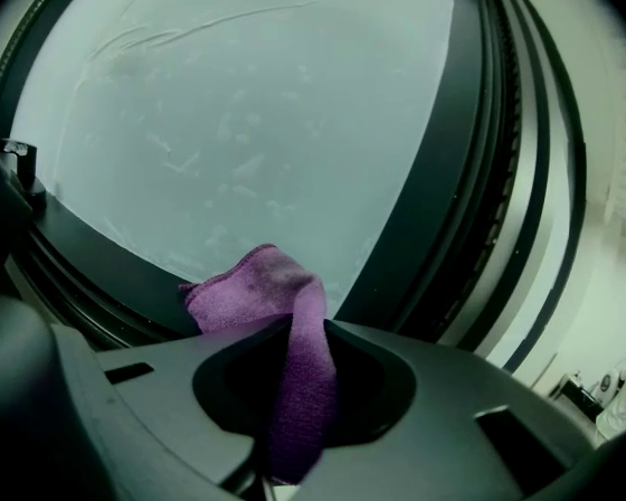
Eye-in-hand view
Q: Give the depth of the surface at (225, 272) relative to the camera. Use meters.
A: 0.134
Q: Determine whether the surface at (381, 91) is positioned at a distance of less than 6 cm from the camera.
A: no
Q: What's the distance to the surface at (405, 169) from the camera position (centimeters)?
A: 13.1
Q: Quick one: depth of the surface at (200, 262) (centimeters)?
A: 12.8
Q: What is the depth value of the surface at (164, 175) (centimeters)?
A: 9.9
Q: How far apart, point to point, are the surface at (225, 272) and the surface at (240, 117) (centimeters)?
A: 12.3
